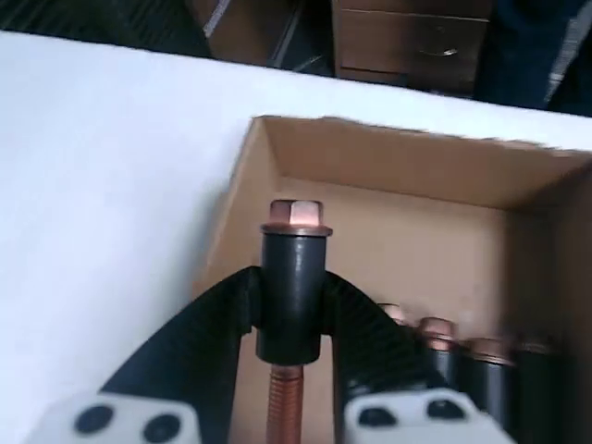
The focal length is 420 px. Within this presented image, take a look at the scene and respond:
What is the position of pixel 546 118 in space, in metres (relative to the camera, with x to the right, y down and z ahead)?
(0.141, -0.061, 0.245)

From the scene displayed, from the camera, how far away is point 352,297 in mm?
119

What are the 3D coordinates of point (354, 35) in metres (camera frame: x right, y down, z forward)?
(0.127, -0.475, 1.065)

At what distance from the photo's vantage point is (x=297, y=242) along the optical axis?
11.9cm

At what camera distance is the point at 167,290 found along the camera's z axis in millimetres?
221

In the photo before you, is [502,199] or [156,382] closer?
[156,382]

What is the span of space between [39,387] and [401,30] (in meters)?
1.049

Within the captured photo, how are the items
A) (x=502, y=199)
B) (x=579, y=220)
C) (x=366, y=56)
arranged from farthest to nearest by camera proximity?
(x=366, y=56)
(x=502, y=199)
(x=579, y=220)

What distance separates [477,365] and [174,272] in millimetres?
155

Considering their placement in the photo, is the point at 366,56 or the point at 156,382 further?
the point at 366,56

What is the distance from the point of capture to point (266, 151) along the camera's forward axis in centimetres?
21.2

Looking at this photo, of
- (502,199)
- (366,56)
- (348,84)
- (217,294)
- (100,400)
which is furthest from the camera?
(366,56)

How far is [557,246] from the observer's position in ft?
0.622

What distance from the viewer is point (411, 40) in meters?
1.039

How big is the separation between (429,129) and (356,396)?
20.4cm

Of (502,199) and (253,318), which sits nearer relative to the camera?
(253,318)

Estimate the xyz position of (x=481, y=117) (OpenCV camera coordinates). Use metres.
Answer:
(0.106, -0.063, 0.251)

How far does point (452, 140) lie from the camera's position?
183 millimetres

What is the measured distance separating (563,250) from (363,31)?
3.270 ft

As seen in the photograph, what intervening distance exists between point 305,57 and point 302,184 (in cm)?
116.9

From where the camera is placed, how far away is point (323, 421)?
180mm

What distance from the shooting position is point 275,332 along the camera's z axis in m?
0.121

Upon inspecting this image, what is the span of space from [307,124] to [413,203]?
74 millimetres
